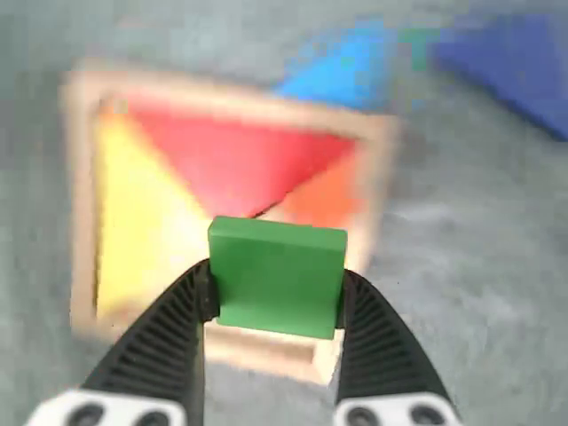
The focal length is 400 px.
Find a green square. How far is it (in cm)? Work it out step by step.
Pixel: (277, 271)
Edge pixels: (211, 269), (341, 285)
Size in the image = √((341 − 211)² + (285 − 269)²) = 131 px
Real size ≈ 3.8 cm
Depth = focal length × real size ÷ size in the image = 400 × 3.8 ÷ 131 = 11.6 cm
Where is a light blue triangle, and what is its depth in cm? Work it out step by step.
Pixel: (348, 77)
Edge pixels: (328, 103), (341, 32)
Size in the image = √((341 − 328)² + (103 − 32)²) = 72 px
Real size ≈ 2.6 cm
Depth = focal length × real size ÷ size in the image = 400 × 2.6 ÷ 72 = 14.4 cm
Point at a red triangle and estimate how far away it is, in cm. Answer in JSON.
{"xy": [240, 168], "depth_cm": 16.0}
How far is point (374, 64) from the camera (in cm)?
15.4
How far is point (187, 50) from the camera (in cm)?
15.9
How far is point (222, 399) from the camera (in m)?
0.20
